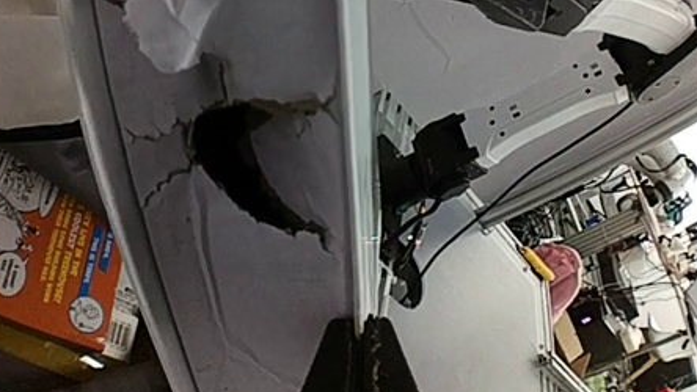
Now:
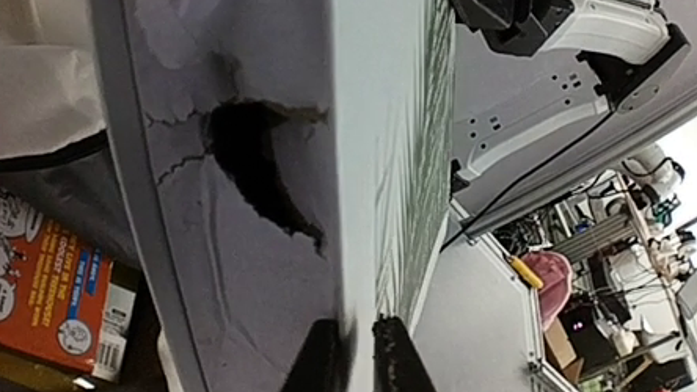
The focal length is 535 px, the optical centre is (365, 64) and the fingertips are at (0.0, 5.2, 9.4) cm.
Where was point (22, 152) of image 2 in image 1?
[38, 122]
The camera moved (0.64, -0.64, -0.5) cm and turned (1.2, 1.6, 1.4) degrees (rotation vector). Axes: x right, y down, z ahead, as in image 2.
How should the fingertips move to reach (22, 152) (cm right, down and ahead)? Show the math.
Same point in image 1: (38, 122)
Lens distortion: too large to triangulate
Depth ≈ 22.8 cm
Right of the camera ≈ -17.1 cm
Down from the camera ≈ 4.5 cm
From the fingertips = (right, down, depth) - fingertips = (-17.1, 4.5, 22.8) - (0.0, 5.2, 9.4) = (-17.1, -0.7, 13.4) cm
Would the fingertips close on that exact spot? no
